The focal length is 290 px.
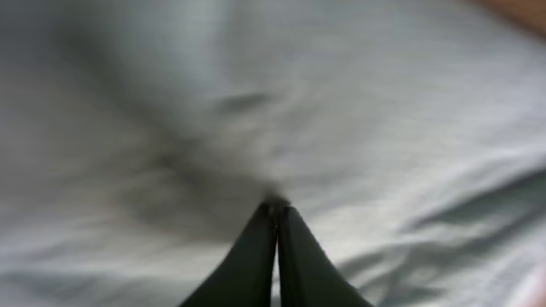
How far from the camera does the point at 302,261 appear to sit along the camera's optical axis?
62 mm

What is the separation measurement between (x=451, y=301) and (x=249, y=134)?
0.563ft

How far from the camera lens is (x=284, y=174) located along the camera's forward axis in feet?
0.370

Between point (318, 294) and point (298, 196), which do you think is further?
point (298, 196)

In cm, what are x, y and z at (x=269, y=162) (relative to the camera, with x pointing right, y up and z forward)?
(-0.1, -0.3, 11.0)

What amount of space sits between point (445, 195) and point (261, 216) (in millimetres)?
101

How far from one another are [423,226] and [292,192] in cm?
7.8

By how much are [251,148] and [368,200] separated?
0.197 feet

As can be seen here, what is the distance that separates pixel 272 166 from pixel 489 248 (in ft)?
0.479

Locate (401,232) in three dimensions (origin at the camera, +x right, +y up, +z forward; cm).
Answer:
(6.4, -3.9, 14.6)

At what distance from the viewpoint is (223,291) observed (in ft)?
0.173

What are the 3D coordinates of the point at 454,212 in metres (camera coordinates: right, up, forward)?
(0.092, -0.030, 0.147)

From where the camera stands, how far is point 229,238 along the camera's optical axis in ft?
0.387

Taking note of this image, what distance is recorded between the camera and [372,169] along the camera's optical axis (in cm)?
12.1

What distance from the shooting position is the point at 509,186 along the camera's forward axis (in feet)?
0.479

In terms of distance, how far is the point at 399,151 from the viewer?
11.9 centimetres

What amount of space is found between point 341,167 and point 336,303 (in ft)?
0.238

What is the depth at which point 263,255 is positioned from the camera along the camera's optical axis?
70 mm

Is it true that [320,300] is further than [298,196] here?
No

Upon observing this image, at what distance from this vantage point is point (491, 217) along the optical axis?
0.156m
